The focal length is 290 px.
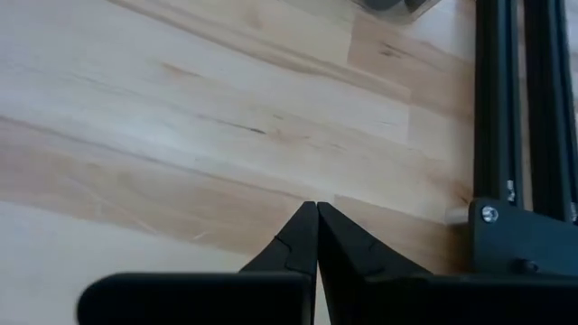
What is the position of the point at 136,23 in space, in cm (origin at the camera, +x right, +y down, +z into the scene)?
(-8.5, -8.0, 16.2)

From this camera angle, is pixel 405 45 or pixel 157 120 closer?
pixel 157 120

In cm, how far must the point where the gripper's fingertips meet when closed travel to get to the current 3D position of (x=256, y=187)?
5.9

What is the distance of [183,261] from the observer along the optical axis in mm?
141

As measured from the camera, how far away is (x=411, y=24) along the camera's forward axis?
0.223m

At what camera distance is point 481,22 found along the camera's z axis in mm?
235

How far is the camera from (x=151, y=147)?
149 mm

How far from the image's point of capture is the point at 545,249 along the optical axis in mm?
169

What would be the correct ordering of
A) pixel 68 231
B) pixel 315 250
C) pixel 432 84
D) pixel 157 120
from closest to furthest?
pixel 315 250 → pixel 68 231 → pixel 157 120 → pixel 432 84

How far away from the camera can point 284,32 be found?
0.189 metres

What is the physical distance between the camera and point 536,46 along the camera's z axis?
0.755 feet

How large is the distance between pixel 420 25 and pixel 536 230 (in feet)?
0.534

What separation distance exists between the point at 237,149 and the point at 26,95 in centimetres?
10.3

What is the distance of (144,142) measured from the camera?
0.149 meters

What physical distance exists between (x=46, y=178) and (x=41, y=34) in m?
0.075

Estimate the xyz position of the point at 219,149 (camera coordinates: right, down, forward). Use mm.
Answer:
(-38, -9, 159)

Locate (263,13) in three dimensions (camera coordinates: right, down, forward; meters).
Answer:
(-0.017, -0.098, 0.187)

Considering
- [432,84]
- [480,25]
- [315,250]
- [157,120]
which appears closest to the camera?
[315,250]

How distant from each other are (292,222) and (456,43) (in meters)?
0.230

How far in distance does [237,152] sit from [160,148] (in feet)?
0.129

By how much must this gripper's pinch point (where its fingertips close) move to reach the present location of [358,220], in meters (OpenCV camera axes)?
(0.031, 0.014, 0.064)

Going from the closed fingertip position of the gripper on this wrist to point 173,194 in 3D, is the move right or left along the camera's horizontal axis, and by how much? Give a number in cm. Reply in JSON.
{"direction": "left", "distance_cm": 6.9}

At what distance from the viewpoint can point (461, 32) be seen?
0.776 ft

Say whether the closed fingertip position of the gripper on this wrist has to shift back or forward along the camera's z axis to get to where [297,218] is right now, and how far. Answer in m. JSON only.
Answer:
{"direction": "back", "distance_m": 0.024}

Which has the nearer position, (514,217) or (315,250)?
(315,250)

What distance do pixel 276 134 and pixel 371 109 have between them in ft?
0.226

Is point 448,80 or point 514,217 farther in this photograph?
point 448,80
